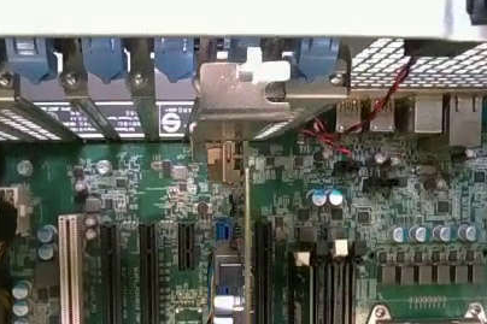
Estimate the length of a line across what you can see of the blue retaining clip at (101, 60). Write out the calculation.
Physical size ≈ 1.2 cm
Edge pixels: (83, 60), (127, 60)
Size in the image = 127 - 83 = 44 px
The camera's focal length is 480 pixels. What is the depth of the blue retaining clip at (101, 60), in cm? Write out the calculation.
Distance from the camera = focal length · physical size / size in the image = 480 · 1.2 / 44 = 13.1 cm
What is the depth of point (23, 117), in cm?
17.3
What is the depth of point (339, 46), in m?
0.131
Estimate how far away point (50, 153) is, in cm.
25.2
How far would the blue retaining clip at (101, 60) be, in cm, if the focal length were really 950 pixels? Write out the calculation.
Distance from the camera = focal length · physical size / size in the image = 950 · 1.2 / 44 = 25.9 cm
